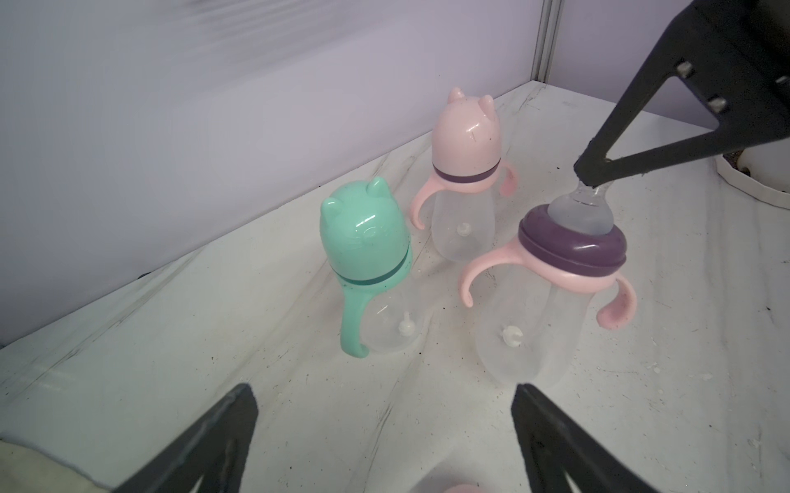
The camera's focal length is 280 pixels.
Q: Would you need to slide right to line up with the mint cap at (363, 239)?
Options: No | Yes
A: No
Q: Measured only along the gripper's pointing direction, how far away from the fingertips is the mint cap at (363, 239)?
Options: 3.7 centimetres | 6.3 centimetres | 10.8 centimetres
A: 10.8 centimetres
